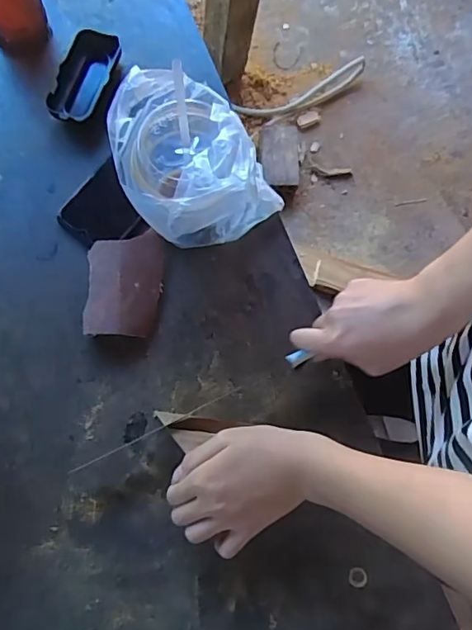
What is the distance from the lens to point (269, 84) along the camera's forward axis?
144.3cm

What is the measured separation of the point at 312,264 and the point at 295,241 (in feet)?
0.25

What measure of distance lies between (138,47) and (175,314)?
0.31 meters

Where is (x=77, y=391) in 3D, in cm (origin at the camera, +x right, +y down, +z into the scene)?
(-15.4, 7.5, 48.4)

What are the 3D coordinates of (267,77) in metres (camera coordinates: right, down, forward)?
(0.081, -0.648, 1.445)

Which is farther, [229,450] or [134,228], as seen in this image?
[134,228]

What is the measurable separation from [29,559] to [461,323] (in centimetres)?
42.3

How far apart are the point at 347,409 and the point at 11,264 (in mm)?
364

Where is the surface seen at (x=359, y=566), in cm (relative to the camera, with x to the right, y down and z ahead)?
(10.9, 22.7, 46.7)

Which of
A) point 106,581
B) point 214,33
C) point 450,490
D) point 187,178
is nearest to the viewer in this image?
point 450,490

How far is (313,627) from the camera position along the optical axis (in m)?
0.45

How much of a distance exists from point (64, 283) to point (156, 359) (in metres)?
0.12

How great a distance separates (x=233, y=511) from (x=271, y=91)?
4.213 feet

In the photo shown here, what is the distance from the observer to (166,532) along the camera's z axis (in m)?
0.46

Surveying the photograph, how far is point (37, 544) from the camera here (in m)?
0.45

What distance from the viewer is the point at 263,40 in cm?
148.0

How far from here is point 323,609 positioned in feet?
1.50

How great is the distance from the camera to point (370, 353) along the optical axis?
438 millimetres

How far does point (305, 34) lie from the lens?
1491 millimetres

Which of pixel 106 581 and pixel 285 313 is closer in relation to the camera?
pixel 106 581

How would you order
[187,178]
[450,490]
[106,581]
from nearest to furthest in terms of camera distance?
[450,490], [187,178], [106,581]

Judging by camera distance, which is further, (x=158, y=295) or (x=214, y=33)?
(x=214, y=33)

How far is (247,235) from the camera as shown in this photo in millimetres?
531
